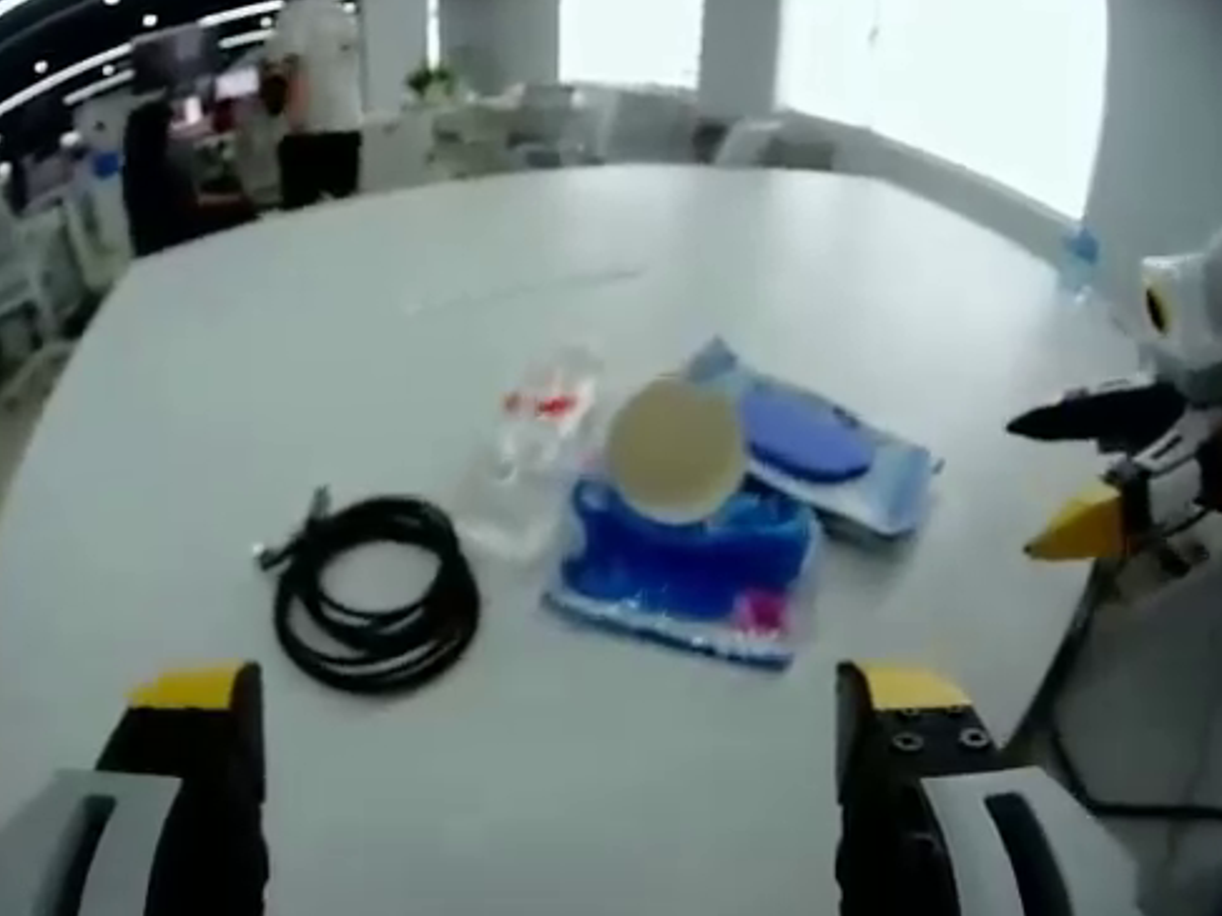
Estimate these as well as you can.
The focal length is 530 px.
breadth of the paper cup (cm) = 7.1
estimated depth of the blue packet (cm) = 25.8
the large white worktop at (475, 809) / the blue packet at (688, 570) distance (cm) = 15.4
